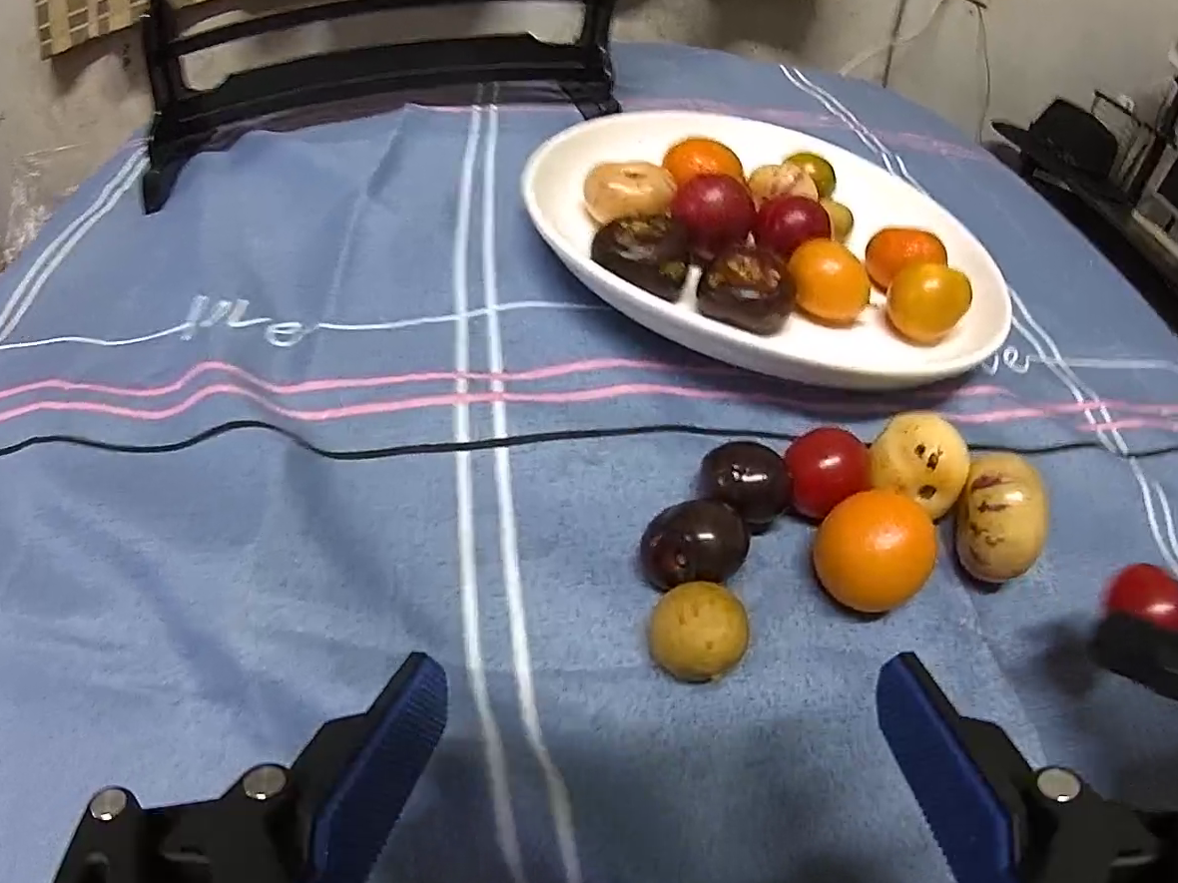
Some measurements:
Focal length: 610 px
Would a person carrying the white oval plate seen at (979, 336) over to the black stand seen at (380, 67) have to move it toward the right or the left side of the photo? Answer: Left
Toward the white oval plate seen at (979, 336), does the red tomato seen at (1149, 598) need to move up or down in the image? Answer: Up
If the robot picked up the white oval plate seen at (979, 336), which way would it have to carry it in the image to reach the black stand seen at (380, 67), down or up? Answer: Up
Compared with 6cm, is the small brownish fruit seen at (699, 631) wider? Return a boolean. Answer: False
